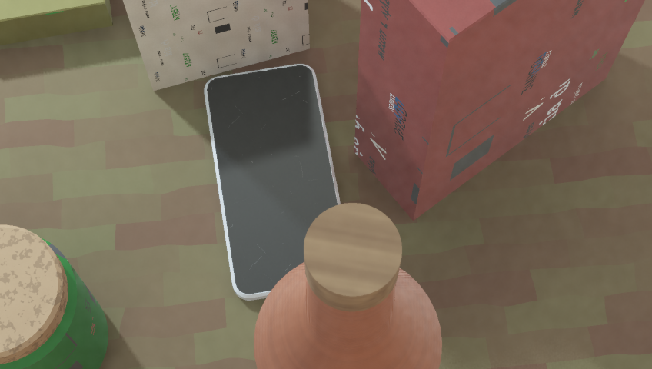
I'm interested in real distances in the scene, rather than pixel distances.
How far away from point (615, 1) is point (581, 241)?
0.506 feet

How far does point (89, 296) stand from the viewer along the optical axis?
58.0cm

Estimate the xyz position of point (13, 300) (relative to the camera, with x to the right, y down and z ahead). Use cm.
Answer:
(-15.2, 5.6, 52.0)

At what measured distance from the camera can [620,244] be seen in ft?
2.109

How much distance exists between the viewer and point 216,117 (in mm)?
667

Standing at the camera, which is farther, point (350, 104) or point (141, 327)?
point (350, 104)

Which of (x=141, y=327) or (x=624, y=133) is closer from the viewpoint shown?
(x=141, y=327)

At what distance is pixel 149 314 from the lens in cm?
62.8

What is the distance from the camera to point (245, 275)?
0.628 metres

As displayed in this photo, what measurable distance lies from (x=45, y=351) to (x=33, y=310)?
0.97 inches

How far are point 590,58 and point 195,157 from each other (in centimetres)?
24.5

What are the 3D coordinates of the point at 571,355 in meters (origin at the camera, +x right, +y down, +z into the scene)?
(0.142, 0.099, 0.617)

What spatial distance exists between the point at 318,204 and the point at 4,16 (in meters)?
0.231

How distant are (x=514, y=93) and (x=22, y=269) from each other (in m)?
0.271

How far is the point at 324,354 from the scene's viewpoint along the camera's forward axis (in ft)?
1.259

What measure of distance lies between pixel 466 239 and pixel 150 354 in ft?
0.652

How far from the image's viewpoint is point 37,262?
0.528 meters

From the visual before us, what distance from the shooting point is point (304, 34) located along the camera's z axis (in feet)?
2.218

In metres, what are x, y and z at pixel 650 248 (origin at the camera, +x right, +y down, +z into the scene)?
(0.194, 0.038, 0.642)

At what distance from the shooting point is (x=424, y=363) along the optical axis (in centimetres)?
41.3
